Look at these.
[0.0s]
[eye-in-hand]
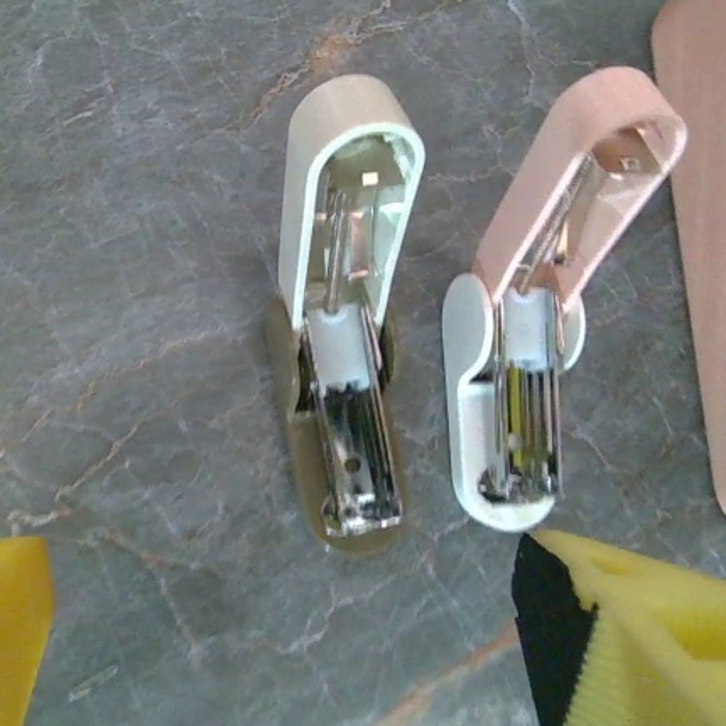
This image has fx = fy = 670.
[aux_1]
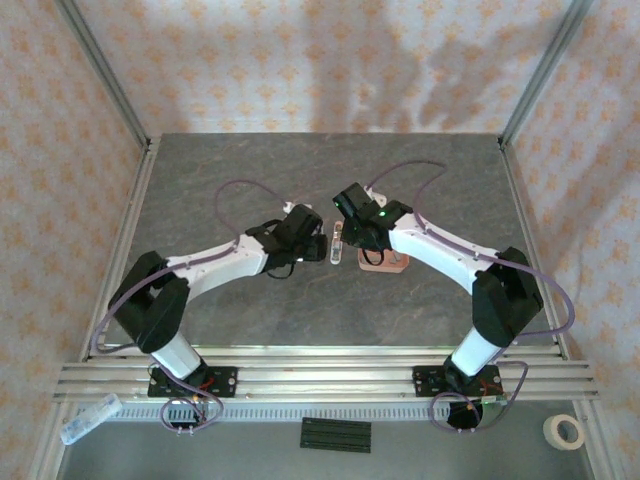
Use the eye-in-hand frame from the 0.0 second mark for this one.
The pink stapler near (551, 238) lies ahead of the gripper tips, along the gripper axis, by 78 mm.
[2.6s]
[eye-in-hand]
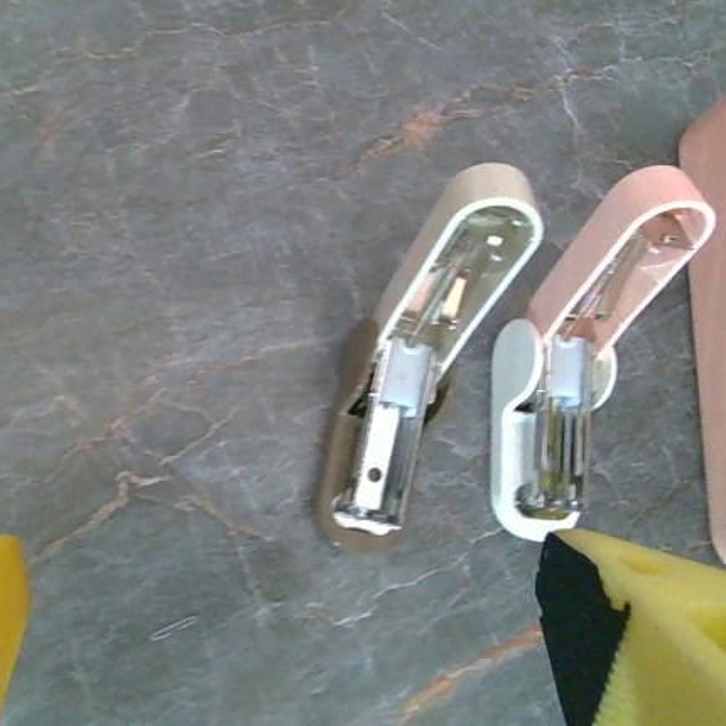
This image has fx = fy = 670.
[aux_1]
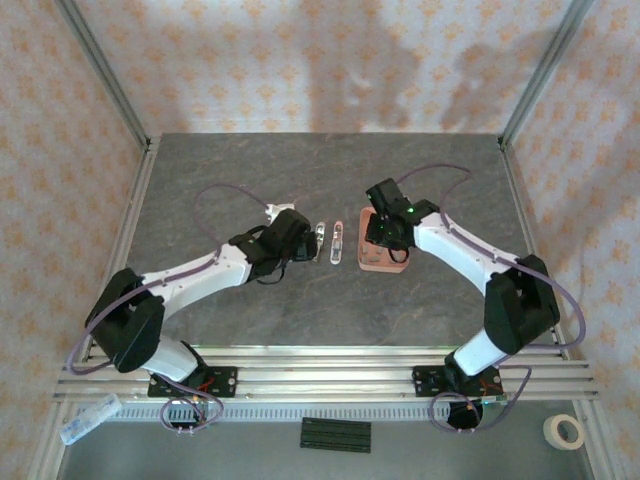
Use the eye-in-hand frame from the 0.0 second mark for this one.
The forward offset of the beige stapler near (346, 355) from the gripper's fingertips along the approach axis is 69 mm.
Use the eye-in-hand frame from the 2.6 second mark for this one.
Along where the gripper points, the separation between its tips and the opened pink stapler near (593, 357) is 107 mm.
